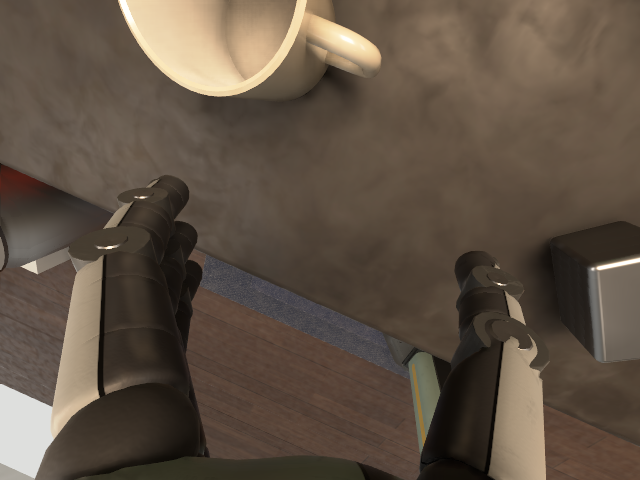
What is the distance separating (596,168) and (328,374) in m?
1.716

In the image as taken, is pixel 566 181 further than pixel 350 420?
No

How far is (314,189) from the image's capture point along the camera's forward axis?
0.785ft

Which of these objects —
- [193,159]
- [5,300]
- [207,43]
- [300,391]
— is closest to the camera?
[207,43]

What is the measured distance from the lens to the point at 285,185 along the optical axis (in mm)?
243

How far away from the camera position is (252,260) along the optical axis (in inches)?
11.17

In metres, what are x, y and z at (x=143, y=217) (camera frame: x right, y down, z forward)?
(-0.055, -0.007, 0.084)

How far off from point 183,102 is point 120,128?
0.074 metres

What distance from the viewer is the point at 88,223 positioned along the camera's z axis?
1025 mm

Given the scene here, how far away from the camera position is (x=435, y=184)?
0.218 meters

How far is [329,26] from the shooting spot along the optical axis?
121 millimetres

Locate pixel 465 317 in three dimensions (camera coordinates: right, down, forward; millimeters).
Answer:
(54, 29, 100)

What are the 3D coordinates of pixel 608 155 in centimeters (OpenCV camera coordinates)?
(20.3, -5.9, 18.9)

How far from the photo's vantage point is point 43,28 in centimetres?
22.6

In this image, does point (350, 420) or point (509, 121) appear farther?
point (350, 420)

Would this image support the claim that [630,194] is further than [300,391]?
No

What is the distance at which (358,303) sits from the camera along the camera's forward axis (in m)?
0.281

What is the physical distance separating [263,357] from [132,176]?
5.441ft

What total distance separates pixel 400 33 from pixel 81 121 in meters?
0.292

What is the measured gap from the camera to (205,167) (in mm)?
250

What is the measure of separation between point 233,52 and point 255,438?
259.3 centimetres

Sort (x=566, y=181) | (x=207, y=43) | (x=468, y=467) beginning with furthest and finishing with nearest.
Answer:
1. (x=566, y=181)
2. (x=207, y=43)
3. (x=468, y=467)

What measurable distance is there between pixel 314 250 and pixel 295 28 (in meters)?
0.181
